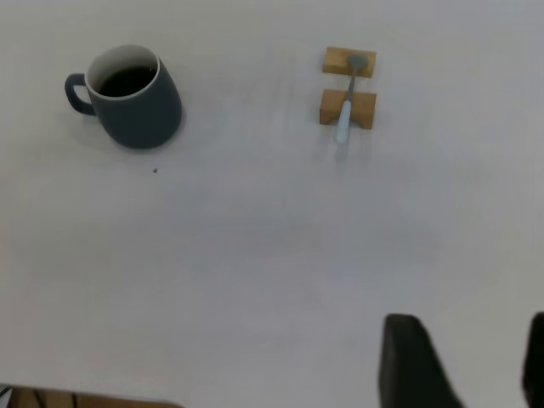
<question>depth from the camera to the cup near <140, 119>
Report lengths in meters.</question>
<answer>0.556 meters</answer>
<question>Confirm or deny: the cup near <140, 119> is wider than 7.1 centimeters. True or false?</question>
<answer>true</answer>
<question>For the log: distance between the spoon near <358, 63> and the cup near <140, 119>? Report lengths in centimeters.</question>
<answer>26.1 centimeters</answer>
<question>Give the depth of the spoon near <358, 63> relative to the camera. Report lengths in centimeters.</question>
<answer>61.4 centimeters</answer>
